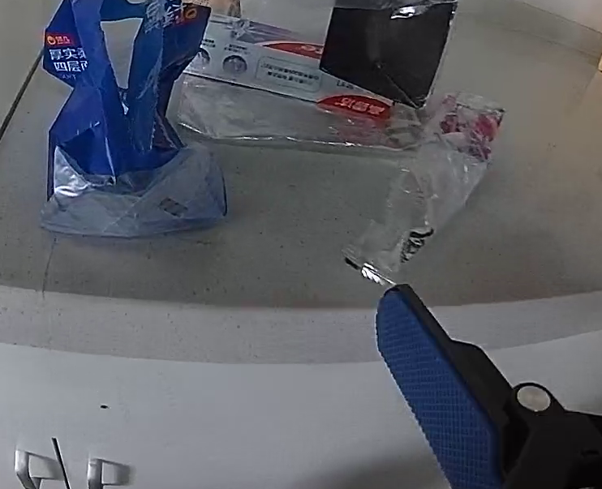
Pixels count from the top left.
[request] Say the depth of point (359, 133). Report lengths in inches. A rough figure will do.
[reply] 14 in
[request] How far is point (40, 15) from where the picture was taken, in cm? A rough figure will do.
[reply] 39 cm
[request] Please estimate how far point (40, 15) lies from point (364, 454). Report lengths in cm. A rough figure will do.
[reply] 56 cm
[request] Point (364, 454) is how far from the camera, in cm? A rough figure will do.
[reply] 51 cm
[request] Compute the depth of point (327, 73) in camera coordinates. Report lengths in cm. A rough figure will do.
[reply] 34 cm
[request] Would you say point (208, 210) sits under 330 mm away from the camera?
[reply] yes
